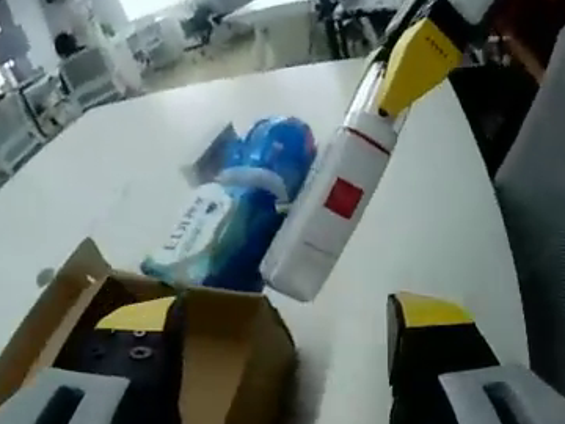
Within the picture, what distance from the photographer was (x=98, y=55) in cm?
235.7

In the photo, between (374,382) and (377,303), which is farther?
(377,303)

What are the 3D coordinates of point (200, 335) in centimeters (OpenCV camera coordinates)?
(-7.7, 12.1, 29.9)

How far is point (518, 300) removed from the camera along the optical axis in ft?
0.778

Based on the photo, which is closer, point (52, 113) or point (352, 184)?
point (352, 184)

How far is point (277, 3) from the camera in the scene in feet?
6.303

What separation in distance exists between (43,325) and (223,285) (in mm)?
245

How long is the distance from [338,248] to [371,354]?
0.158 meters

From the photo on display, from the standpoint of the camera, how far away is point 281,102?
647 mm

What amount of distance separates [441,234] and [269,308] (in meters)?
0.206

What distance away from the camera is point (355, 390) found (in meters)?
0.235

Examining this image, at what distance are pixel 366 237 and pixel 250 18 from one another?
209.0 cm

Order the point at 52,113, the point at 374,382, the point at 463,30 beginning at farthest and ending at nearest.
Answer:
the point at 52,113
the point at 374,382
the point at 463,30

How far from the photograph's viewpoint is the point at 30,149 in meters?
2.211

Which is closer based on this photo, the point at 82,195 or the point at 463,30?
the point at 463,30

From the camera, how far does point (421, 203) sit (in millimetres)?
360

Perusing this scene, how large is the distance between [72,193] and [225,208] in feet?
1.485

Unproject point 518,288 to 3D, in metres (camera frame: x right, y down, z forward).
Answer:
(0.216, 0.081, 0.246)

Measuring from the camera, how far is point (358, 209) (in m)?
0.146

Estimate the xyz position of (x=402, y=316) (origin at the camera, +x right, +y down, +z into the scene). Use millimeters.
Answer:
(39, 35, 101)

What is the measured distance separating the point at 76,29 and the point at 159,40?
1978 millimetres

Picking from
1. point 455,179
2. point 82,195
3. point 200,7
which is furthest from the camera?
point 200,7

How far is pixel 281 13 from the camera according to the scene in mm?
1878
